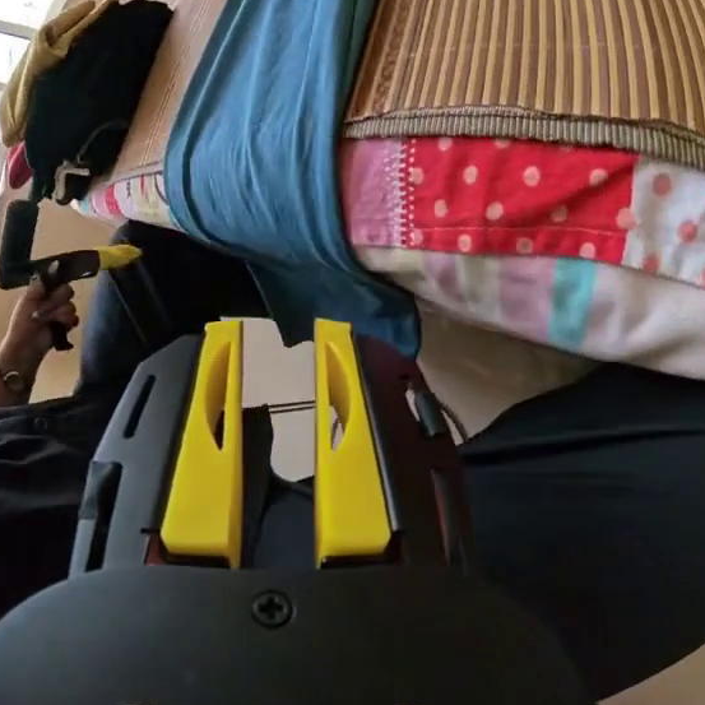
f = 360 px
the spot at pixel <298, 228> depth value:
9.4 in
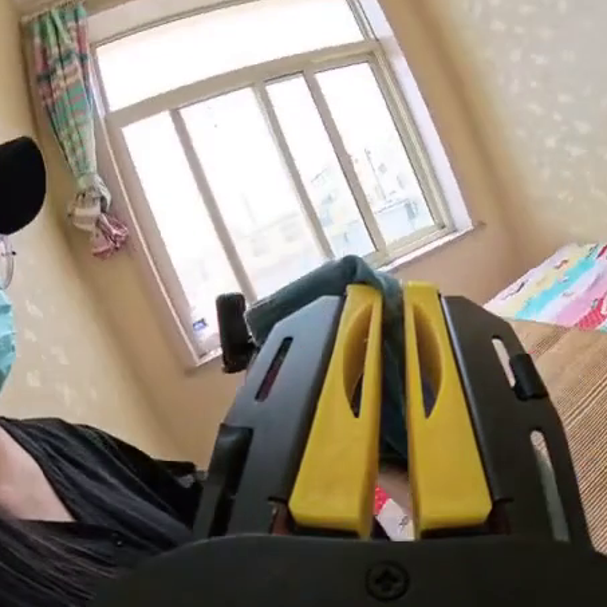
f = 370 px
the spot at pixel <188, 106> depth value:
83.5 in
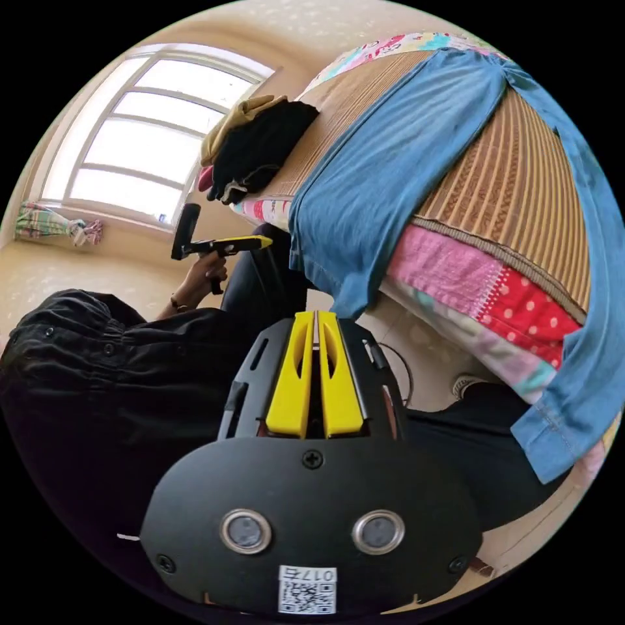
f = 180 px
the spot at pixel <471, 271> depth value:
5.1 in
